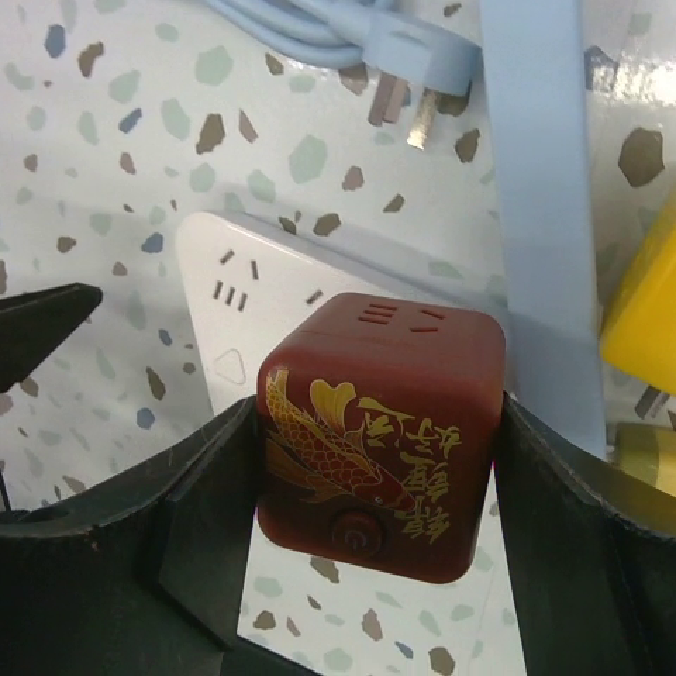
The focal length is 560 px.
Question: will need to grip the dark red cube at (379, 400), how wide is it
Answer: 2.1 inches

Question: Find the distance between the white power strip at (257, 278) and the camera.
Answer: The white power strip at (257, 278) sits about 8.7 inches away.

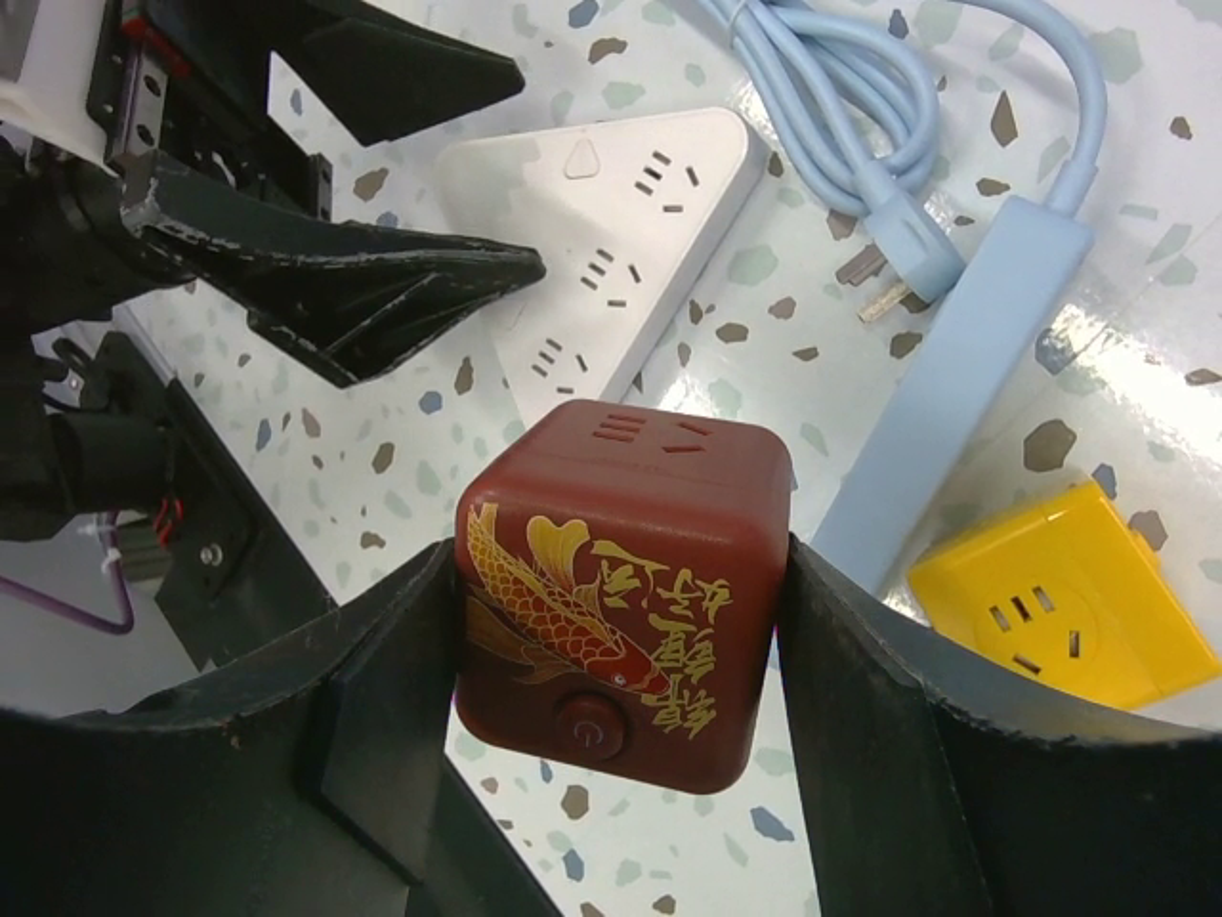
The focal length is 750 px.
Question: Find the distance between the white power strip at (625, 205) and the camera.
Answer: The white power strip at (625, 205) sits about 11.4 inches away.

